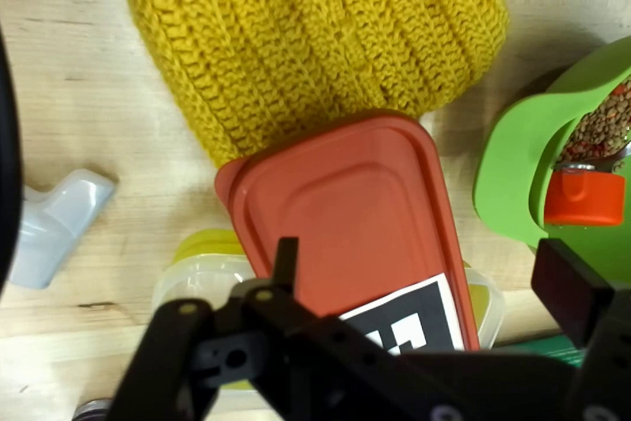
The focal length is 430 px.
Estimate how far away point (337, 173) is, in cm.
22.4
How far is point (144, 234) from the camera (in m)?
0.293
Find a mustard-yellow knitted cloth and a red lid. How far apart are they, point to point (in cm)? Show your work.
Mustard-yellow knitted cloth: at (274, 65), depth ≈ 22.7 cm
Red lid: at (344, 190), depth ≈ 23.0 cm
Difference across the image ≈ 7.6 cm
Depth difference = 23.0 − 22.7 = 0.3 cm
Straight-line distance = √(difference across the image² + depth difference²) = √(7.6² + 0.3²) = 7.6 cm
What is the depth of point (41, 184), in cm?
26.4
